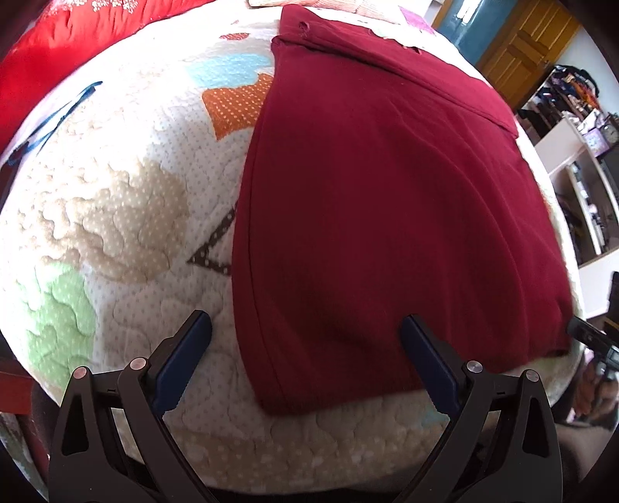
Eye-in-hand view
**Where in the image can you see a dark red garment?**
x=387, y=186

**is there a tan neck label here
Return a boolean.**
False

